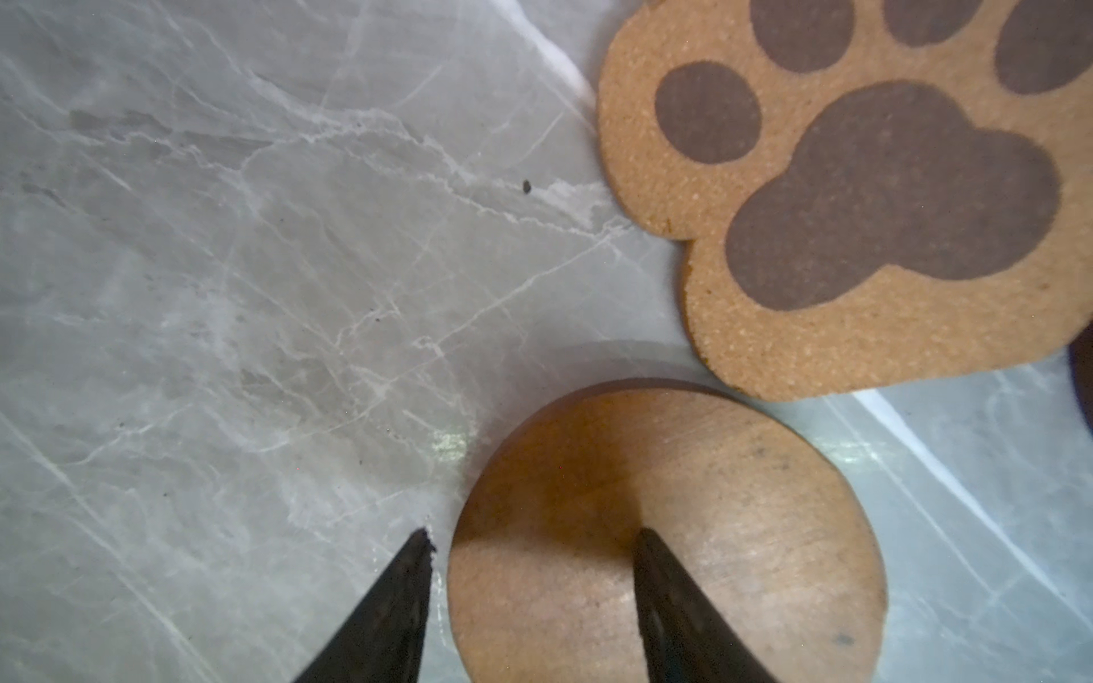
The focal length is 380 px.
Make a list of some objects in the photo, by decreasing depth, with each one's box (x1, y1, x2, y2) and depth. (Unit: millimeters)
1. round wooden board: [448, 388, 887, 683], 102 mm
2. dark brown object: [655, 61, 761, 164], 88 mm
3. cork paw coaster: [598, 0, 1093, 400], 87 mm
4. dark brown object: [726, 81, 1059, 311], 85 mm

